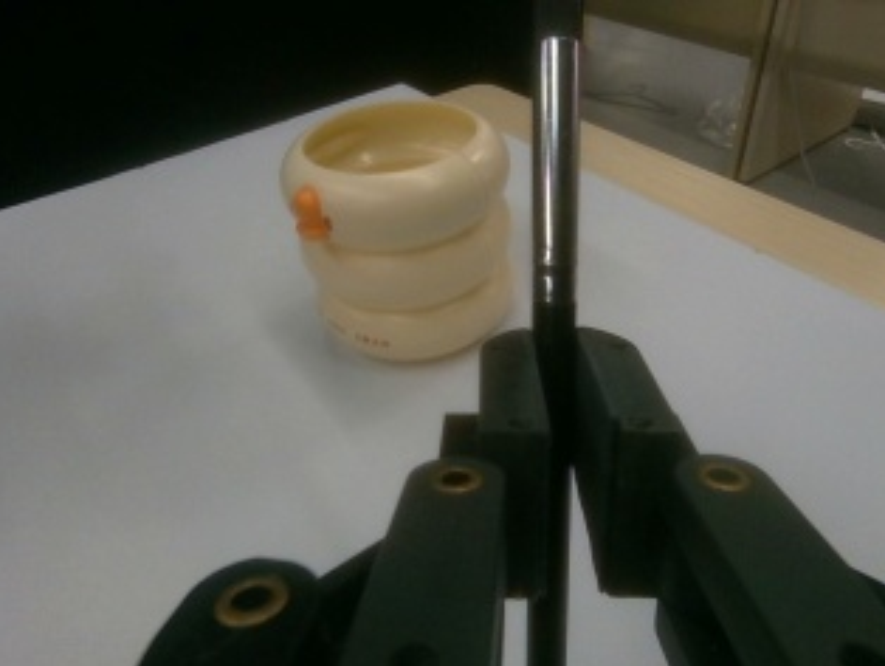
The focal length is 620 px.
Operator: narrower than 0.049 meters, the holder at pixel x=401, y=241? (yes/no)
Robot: no
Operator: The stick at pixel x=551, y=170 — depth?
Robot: 9.0 centimeters
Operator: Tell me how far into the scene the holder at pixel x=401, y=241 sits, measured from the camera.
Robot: 25.3 centimeters
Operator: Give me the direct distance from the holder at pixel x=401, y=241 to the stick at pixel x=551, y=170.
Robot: 17.1 centimeters
